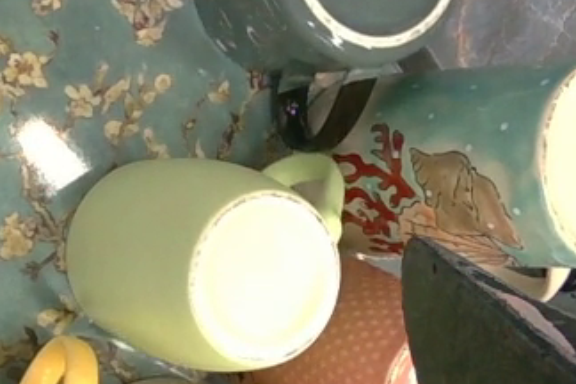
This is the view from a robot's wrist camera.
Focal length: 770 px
If you scanned the image starting at its right edge, which would you reach last, the teal coral-print mug @ (x=511, y=159) or the green mug @ (x=203, y=265)? the green mug
Which sits closer to the frame's left border: the teal coral-print mug @ (x=511, y=159) or the green mug @ (x=203, y=265)? the green mug
